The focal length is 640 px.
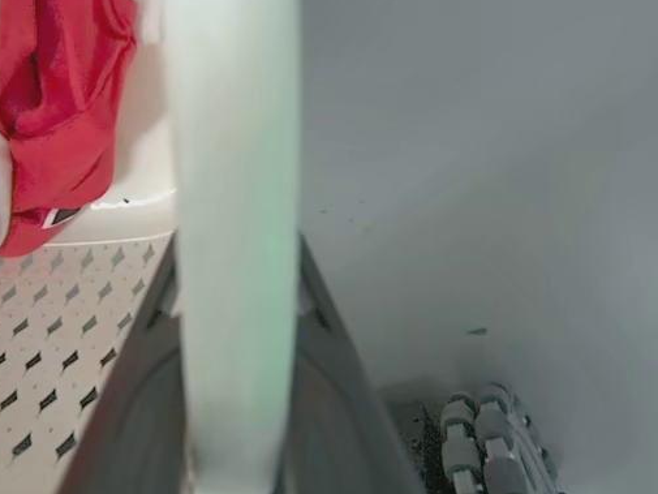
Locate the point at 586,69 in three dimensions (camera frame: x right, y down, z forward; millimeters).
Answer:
(150, -106, 399)

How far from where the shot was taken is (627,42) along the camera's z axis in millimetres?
390

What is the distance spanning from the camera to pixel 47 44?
18.4 centimetres

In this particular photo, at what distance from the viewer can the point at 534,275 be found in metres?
0.462

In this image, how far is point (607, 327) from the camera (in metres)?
0.476

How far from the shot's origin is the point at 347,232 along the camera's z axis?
1.511 ft

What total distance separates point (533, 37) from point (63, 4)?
0.295m

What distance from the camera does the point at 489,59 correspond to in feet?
1.313

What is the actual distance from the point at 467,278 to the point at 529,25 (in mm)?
171

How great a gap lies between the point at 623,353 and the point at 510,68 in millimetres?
220

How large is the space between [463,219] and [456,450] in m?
0.146

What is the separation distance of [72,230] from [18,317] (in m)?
0.041

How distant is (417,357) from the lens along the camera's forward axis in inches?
19.74

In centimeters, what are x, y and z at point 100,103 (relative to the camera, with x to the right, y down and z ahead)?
(-7.3, -4.6, 19.6)

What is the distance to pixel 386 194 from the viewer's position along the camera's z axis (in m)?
0.446

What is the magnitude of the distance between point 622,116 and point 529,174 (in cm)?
6.1

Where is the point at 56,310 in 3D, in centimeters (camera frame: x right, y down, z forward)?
(-8.9, 2.1, 20.2)

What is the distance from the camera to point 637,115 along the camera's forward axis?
16.09 inches
